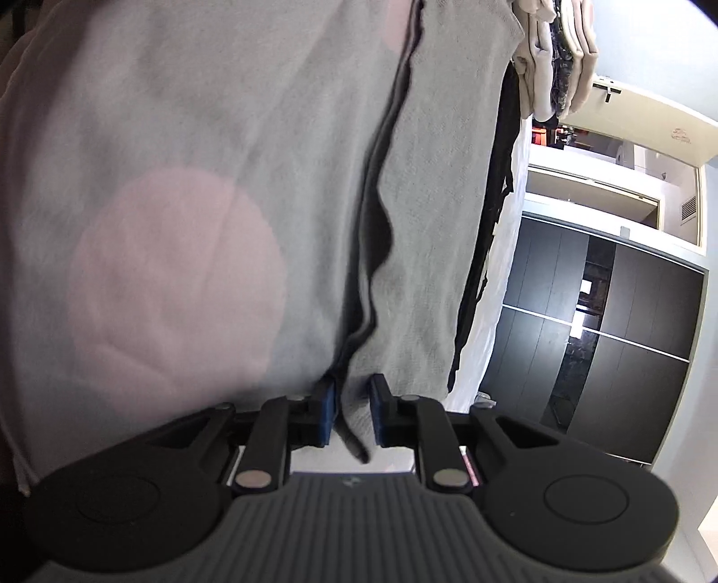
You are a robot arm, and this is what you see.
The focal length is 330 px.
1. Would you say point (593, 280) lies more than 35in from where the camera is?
Yes
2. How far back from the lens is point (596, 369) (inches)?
82.0
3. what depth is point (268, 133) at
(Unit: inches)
3.7
